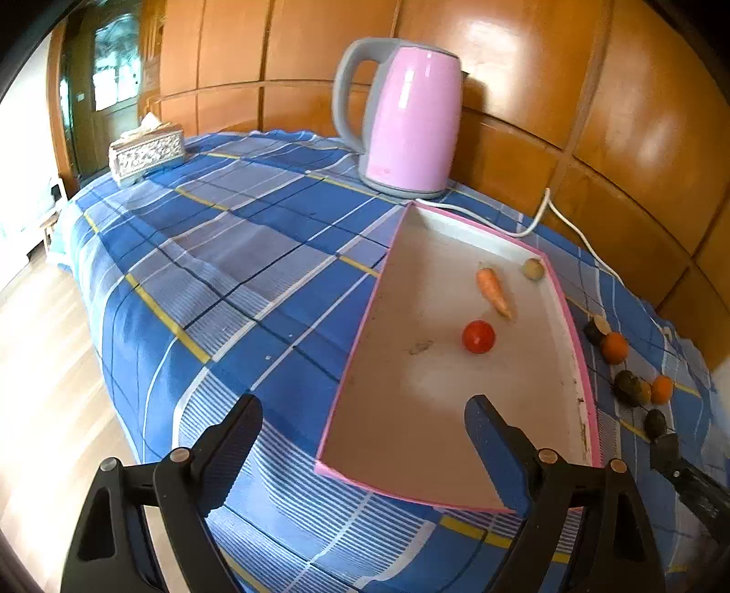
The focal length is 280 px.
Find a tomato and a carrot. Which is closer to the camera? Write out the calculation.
Tomato: at (478, 336), depth ≈ 19.1 cm
Carrot: at (494, 293), depth ≈ 24.2 cm
Compare the depths: 19.1 < 24.2
Closer to the camera: tomato
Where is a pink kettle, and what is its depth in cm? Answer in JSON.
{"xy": [411, 123], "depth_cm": 30.6}
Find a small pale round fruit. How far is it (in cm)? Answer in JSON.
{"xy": [533, 269], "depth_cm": 28.5}
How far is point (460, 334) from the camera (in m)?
0.217
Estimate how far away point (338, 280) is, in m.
0.241
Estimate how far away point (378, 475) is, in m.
0.137
